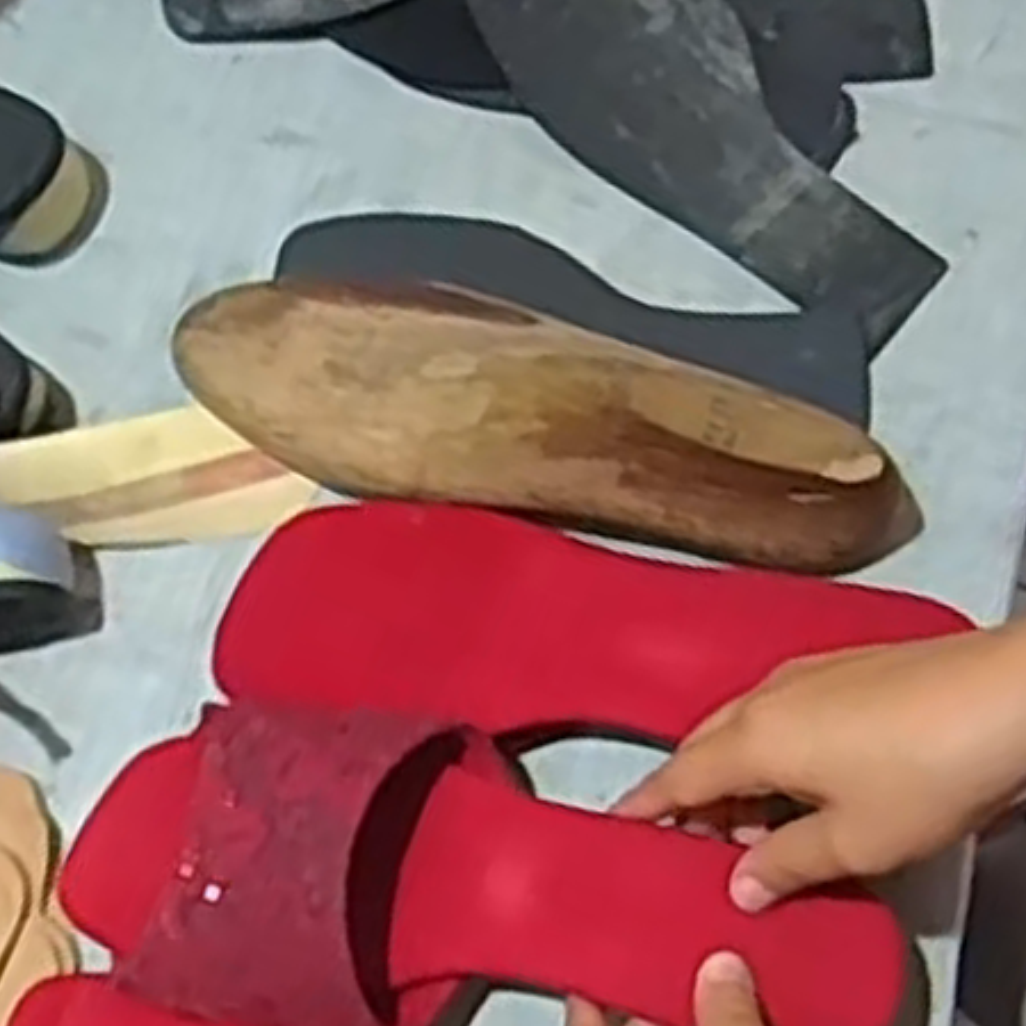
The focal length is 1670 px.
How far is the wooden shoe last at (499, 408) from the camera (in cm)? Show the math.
Edge pixels: (170, 351), (903, 474)
True span ≈ 23.9 cm
Span in the image = √((903 − 170)² + (474 − 351)²) = 743 px
Distance = focal length × true span / span in the image = 1670 × 23.9 / 743 = 53.7 cm
